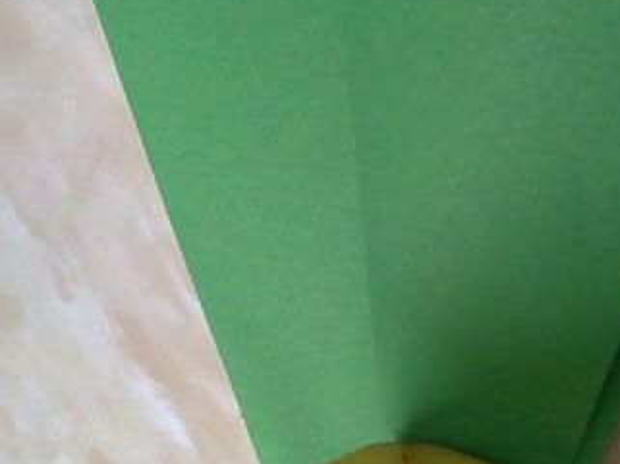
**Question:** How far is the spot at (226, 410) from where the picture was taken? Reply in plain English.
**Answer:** 11.6 cm from the camera.

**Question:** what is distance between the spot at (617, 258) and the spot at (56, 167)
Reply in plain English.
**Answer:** They're about 9.5 cm apart.

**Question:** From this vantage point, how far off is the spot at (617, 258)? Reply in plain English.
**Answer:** It's 6.9 cm away.

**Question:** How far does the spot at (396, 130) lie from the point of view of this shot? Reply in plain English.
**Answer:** It's roughly 8.2 cm from the lens.

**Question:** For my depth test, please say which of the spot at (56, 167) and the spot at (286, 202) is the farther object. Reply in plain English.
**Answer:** It would be the spot at (56, 167).

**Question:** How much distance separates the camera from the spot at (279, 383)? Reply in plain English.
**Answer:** The spot at (279, 383) sits about 10.5 cm away.

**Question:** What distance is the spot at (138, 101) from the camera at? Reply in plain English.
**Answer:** The camera is 11.2 cm from the spot at (138, 101).

